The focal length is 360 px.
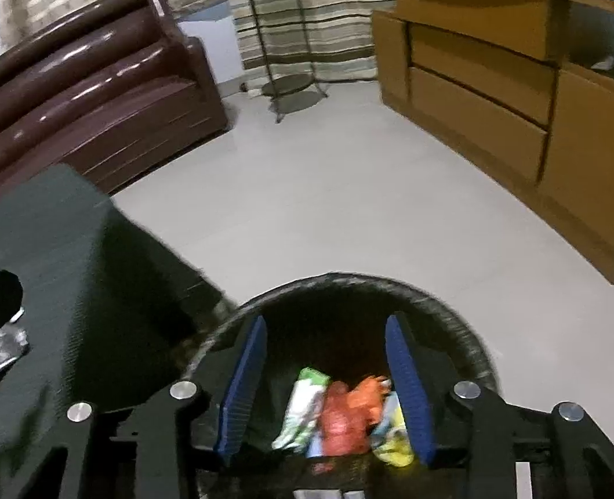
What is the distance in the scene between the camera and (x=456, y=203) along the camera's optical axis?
40.24 inches

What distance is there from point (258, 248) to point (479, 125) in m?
0.790

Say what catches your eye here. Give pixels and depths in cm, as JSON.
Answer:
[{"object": "dark box", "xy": [320, 485], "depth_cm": 23.9}, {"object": "black trash bin", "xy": [343, 279], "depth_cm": 30.5}, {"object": "green-white wrapper", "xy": [302, 408], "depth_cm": 31.5}, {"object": "yellow packet", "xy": [393, 446], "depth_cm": 27.0}]

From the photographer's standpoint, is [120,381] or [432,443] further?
[120,381]

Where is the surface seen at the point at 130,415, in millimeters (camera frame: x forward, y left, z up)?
(69, 41, -38)

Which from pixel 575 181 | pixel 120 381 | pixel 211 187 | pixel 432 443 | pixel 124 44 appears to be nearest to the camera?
pixel 432 443

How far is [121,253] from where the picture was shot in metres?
0.277

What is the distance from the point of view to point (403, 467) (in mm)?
252

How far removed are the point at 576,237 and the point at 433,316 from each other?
31.41 inches

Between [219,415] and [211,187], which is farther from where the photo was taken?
[211,187]

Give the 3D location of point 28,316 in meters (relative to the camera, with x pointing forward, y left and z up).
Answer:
(0.205, 0.210, -0.052)

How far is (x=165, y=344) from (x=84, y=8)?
84.41 inches

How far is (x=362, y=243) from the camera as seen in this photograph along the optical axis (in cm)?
100.3

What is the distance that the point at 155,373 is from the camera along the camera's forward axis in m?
0.262

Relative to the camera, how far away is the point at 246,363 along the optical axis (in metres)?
0.091

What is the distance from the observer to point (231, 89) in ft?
6.959

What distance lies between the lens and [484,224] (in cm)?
93.5

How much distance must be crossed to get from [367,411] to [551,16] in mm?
811
